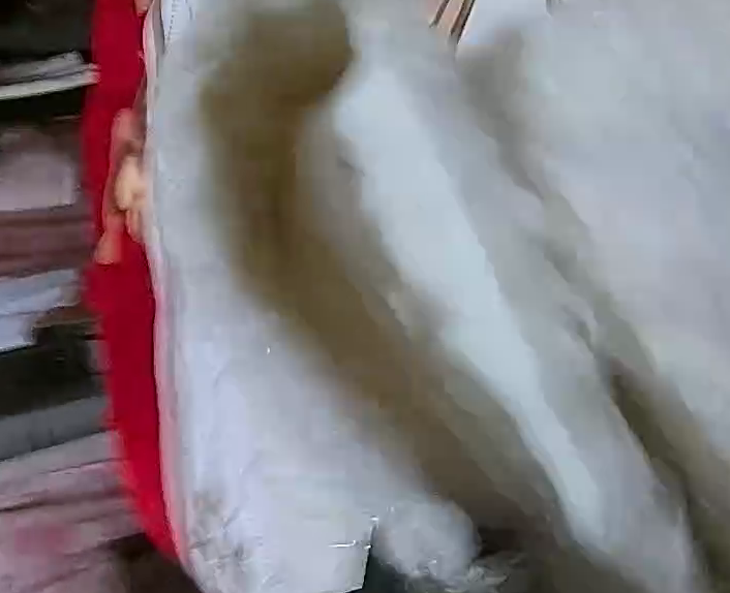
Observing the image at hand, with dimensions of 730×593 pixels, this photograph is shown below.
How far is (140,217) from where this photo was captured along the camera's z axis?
2.431 feet

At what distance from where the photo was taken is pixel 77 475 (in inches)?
76.01

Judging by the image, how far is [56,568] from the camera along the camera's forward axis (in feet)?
6.20

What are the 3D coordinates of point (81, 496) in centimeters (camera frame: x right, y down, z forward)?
(-97.7, 64.3, 193.7)

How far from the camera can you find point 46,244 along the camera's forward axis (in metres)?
1.64

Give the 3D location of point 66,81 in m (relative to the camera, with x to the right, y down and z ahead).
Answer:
(-0.782, -0.582, 1.481)

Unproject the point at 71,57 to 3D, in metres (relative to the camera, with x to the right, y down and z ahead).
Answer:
(-0.793, -0.663, 1.513)

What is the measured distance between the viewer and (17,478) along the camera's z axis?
182.3 cm

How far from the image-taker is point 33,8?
1.45m

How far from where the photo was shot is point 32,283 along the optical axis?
1636 mm

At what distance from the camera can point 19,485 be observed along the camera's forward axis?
1823 millimetres

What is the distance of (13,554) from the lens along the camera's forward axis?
5.951 ft
